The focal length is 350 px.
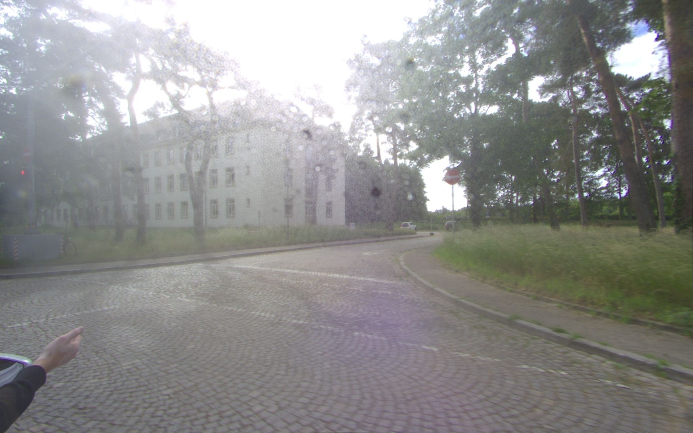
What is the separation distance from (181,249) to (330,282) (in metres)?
10.4

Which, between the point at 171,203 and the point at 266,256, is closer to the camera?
the point at 266,256

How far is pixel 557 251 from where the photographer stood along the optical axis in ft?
24.7

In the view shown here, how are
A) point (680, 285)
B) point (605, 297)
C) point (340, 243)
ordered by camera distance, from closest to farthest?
point (680, 285)
point (605, 297)
point (340, 243)

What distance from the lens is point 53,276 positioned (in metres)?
10.4

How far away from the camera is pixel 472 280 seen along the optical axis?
8806 millimetres

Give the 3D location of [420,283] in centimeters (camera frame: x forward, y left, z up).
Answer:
(911, -189, -148)

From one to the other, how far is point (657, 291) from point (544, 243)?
2874 millimetres

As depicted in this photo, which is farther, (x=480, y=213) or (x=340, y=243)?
(x=340, y=243)

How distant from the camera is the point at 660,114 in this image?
6.58m

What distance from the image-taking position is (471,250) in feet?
33.5

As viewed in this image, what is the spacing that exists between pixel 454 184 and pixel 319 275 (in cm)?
656

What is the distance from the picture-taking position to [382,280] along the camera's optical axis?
9.66m

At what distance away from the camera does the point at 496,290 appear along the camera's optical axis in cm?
764

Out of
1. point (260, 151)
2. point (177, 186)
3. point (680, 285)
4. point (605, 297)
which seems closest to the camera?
point (680, 285)

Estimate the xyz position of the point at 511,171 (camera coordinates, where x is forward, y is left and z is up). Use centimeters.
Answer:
(1762, -817, 244)

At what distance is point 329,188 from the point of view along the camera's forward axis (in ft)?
164

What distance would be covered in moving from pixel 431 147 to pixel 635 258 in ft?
34.2

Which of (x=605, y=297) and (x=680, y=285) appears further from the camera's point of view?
(x=605, y=297)

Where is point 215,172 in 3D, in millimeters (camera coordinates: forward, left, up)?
(45400, 16857, 6261)

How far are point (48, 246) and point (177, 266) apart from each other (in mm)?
5200

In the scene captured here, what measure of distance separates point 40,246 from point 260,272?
8872 mm

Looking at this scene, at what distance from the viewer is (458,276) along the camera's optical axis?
947 centimetres
